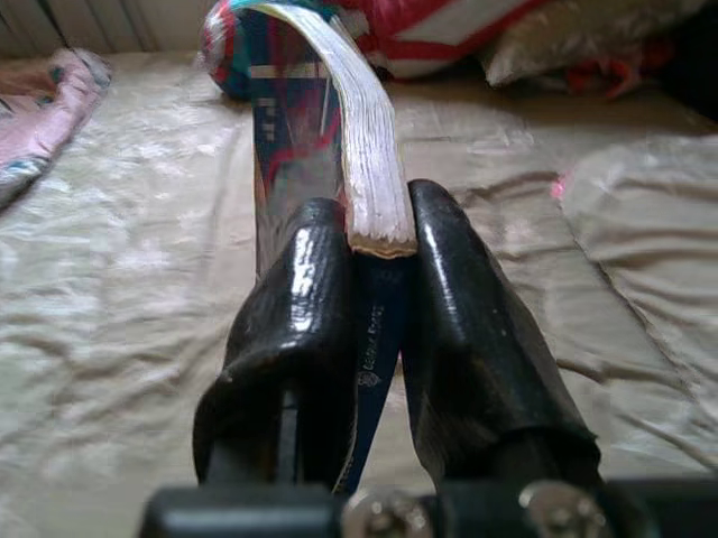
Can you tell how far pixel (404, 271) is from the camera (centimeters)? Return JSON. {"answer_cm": 6.9}
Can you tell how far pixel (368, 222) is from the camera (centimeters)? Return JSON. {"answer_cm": 7.0}
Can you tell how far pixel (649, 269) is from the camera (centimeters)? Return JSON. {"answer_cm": 48.7}
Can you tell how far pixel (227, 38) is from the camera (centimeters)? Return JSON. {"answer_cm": 94.6}
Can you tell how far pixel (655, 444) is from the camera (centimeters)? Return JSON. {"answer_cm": 40.1}
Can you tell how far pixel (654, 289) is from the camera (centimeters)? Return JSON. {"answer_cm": 47.4}
